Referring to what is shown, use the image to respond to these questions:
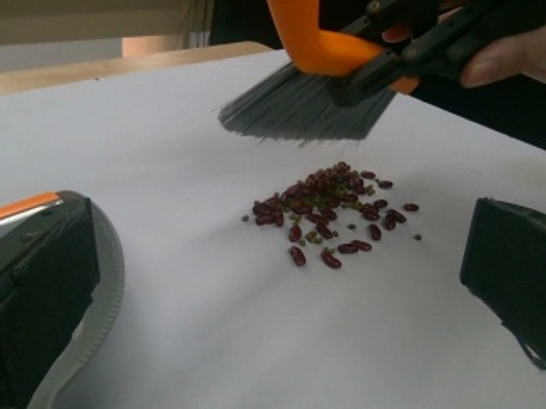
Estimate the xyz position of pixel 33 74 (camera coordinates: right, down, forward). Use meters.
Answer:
(-0.292, -0.159, 0.425)

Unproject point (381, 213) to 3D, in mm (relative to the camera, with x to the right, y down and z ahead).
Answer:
(90, 8, 321)

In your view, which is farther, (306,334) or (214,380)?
(306,334)

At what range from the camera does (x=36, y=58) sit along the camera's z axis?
1320 millimetres

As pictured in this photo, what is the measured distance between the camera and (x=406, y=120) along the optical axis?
51.1 cm

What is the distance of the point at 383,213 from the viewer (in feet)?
1.054

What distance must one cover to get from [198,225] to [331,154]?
0.183 metres

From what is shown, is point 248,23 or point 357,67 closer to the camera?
point 357,67

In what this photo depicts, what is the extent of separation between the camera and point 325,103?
249mm

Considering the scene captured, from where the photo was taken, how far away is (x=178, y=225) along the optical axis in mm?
253

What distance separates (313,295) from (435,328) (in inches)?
3.06

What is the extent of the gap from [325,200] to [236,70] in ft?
0.977

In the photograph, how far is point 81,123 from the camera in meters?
0.329

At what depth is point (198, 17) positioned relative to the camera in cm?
170.9

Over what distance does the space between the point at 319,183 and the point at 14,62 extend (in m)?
1.454

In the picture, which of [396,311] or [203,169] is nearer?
[396,311]

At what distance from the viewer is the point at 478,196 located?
38.5 cm
